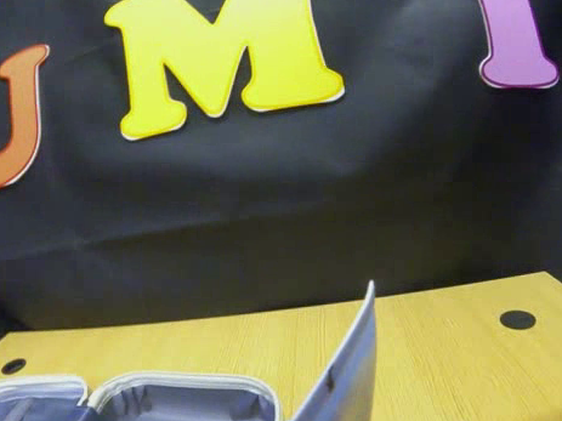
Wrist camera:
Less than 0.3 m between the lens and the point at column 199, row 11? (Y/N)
N
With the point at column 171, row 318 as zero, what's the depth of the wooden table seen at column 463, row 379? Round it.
-0.26 m
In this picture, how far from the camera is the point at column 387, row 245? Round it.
0.56 m
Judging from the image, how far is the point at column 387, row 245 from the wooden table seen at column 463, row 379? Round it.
0.26 m
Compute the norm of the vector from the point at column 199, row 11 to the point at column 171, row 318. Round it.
0.56 m
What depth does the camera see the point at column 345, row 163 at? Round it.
0.54 m
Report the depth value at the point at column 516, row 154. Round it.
0.51 m
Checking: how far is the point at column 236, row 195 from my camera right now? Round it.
0.56 m
